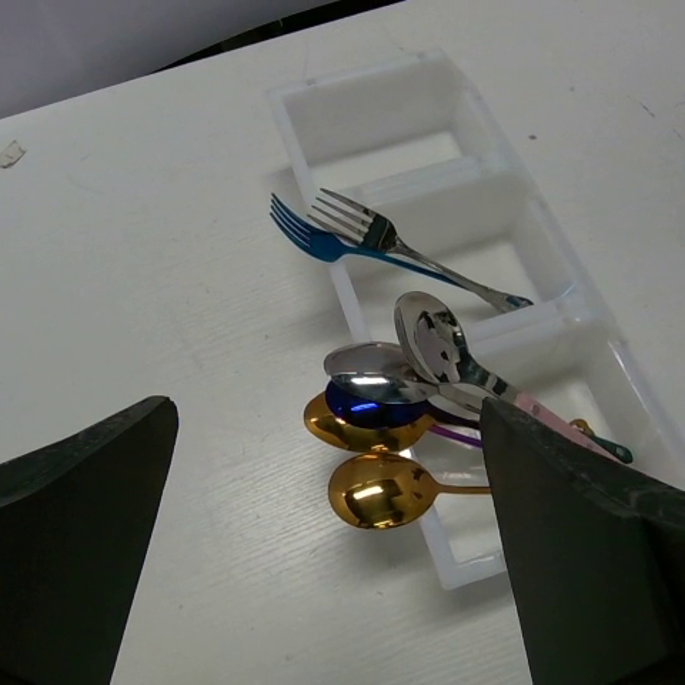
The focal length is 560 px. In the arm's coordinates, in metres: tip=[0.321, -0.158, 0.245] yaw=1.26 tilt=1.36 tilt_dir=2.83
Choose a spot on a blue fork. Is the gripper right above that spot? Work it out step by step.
Blue fork: pixel (326, 246)
Going straight down, the gripper lands at: (340, 518)
Gap right in the image: about -0.010 m
Gap up in the image: about 0.165 m
Image right, in the arm's axes = (cos(yaw), sin(yaw)) = (cos(1.26), sin(1.26)) = (0.306, 0.952)
Image up, in the arm's axes = (-sin(yaw), cos(yaw)) = (-0.952, 0.306)
Move = gap right * image right + gap up * image up = -0.010 * (0.306, 0.952) + 0.165 * (-0.952, 0.306) = (-0.160, 0.041) m
Target = tip + move = (0.321, -0.158) + (-0.160, 0.041) = (0.161, -0.117) m
Length of the move = sqrt((-0.160)^2 + 0.041^2) = 0.165 m
Lined up (within 0.02 m)? 0.165 >= 0.02, so no
